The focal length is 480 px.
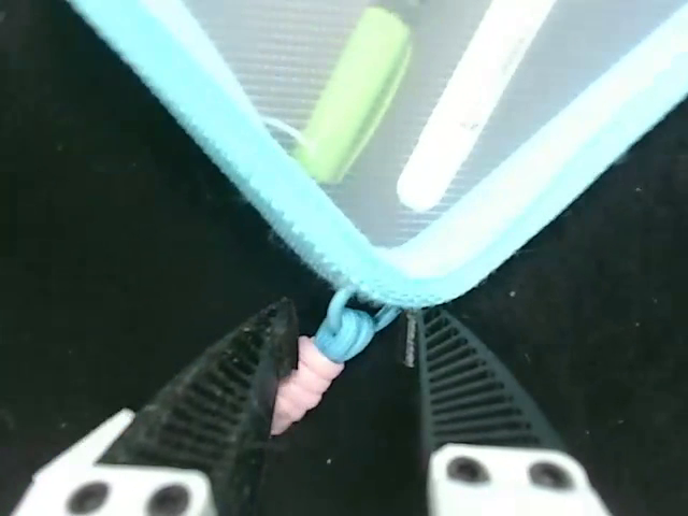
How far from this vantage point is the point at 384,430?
0.136 m

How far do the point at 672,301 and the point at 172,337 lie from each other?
0.136m

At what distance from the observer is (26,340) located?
129 mm

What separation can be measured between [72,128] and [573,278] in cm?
13.8

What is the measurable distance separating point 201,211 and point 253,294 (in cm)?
2.6

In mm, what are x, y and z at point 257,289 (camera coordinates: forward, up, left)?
(131, -8, 27)

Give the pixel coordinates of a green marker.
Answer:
(350, 89)

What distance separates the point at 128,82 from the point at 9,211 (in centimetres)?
4.5

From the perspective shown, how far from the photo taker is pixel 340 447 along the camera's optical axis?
136 mm

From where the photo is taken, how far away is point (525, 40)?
0.129m

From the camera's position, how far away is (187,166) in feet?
0.417

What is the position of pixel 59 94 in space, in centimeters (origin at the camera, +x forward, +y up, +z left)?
(12.4, 4.2, 7.6)

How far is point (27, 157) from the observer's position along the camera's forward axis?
0.407ft

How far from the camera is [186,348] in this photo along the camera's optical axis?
5.16 inches

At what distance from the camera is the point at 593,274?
133mm
